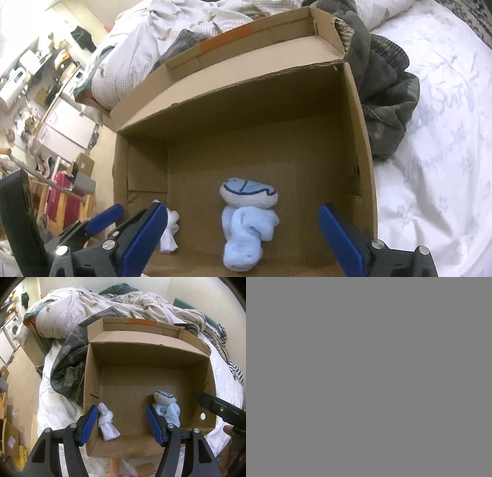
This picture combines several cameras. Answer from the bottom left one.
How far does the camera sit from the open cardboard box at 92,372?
16.0 cm
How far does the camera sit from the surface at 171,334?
28.9 cm
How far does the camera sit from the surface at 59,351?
20.2 cm
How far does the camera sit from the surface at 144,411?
21.8 cm
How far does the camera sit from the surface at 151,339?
17.4 cm
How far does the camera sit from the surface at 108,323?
26.9 cm
